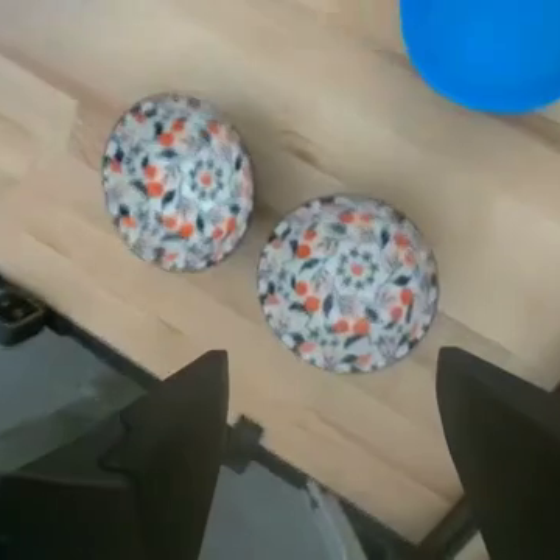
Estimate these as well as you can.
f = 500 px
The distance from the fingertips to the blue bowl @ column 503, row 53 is 0.279 meters.
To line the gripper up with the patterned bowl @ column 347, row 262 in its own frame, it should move 0.025 meters right and 0.041 meters down.
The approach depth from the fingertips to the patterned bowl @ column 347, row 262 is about 0.200 meters.
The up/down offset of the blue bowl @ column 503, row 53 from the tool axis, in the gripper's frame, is 0.080 meters up.
